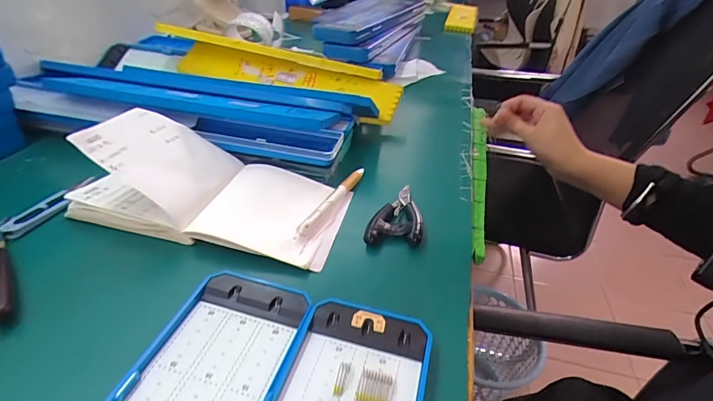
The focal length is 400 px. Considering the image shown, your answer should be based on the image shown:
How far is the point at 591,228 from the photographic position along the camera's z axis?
901mm

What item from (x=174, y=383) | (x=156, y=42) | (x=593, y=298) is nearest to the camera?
(x=174, y=383)

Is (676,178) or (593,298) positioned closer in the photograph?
(676,178)

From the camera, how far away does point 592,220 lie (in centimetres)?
89.5

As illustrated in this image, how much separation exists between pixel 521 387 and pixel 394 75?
2.209 ft

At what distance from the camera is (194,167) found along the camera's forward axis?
1.313 ft

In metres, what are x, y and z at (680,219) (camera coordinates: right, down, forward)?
(0.328, 0.019, 0.400)

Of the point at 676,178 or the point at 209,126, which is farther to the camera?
the point at 209,126

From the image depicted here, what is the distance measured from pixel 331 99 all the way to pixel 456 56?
1.580 feet

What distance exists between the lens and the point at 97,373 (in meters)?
0.297

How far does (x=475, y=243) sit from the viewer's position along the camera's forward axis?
368 mm

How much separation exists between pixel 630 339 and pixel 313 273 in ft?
1.193

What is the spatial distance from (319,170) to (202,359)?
0.237 metres

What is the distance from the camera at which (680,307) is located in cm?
129.3

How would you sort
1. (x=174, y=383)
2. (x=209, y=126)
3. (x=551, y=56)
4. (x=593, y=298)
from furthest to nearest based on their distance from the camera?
(x=551, y=56) > (x=593, y=298) > (x=209, y=126) > (x=174, y=383)

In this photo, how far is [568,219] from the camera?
0.904 m

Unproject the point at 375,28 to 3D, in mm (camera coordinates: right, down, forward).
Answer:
(38, -343, 789)

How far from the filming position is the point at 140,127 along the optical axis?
0.388 meters

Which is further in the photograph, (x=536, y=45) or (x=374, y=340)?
(x=536, y=45)

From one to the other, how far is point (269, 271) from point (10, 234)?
232 millimetres

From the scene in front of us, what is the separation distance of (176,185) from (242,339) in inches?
6.53

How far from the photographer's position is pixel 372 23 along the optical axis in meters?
0.795

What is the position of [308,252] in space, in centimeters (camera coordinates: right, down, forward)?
(-4.3, 4.6, 35.3)
